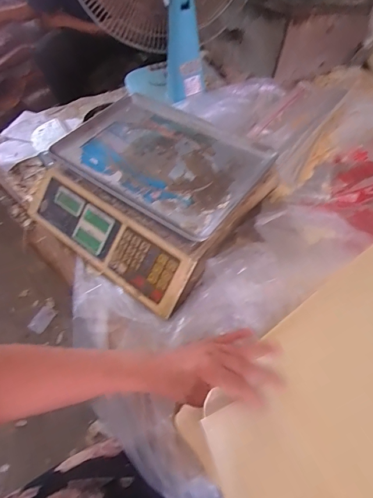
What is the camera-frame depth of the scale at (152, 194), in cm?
60.1
